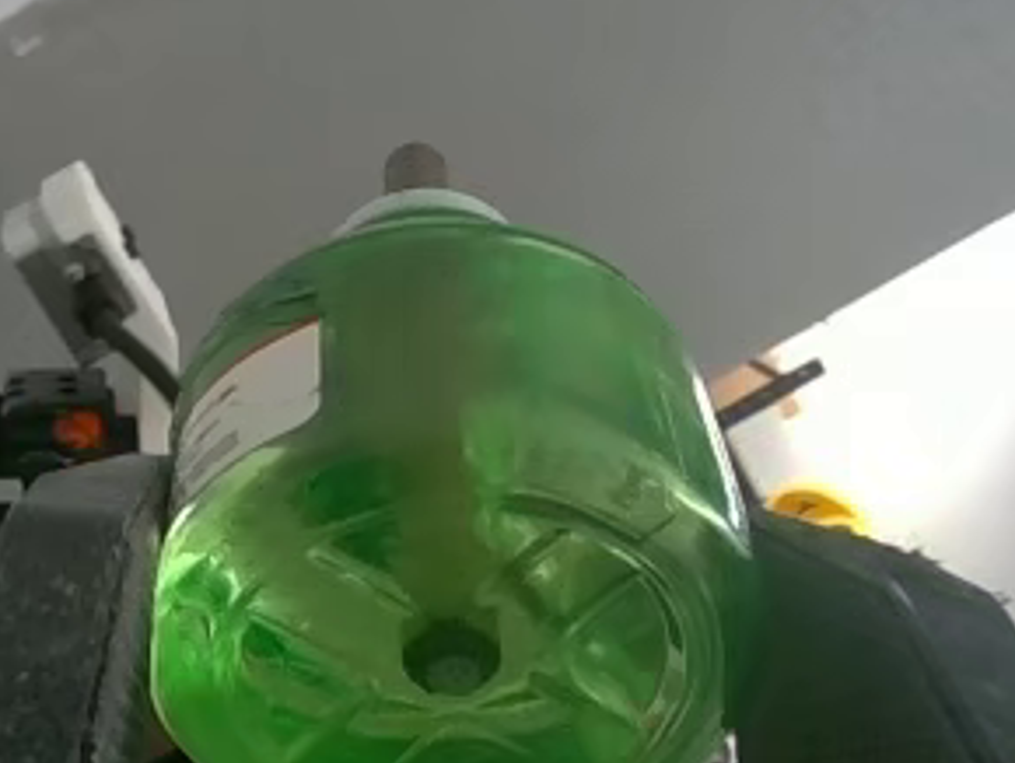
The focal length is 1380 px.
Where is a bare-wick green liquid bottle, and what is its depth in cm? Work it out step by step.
Location: (453, 621)
Edge pixels: (178, 494), (745, 555)
Span in the image = √((745 - 178)² + (555 - 494)²) = 570 px
Real span ≈ 3.9 cm
Depth = focal length · real span / span in the image = 1380 · 3.9 / 570 = 9.4 cm
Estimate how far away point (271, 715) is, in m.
0.10
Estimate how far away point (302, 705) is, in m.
0.10
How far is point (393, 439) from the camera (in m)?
0.09
